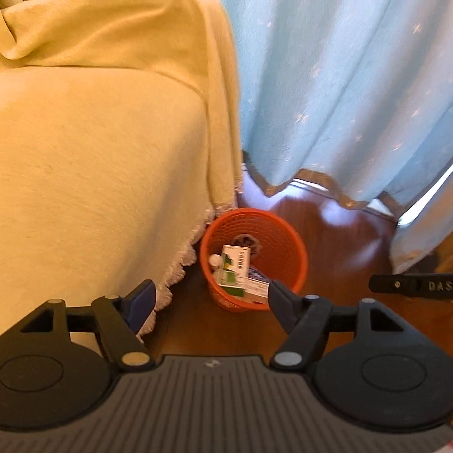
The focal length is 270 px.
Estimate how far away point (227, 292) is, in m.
0.456
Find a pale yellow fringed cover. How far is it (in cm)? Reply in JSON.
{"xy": [90, 147], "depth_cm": 28.6}
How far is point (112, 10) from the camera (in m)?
0.298
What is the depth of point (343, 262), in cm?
72.4
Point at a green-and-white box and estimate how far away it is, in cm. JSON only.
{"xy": [235, 258], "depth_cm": 49.5}
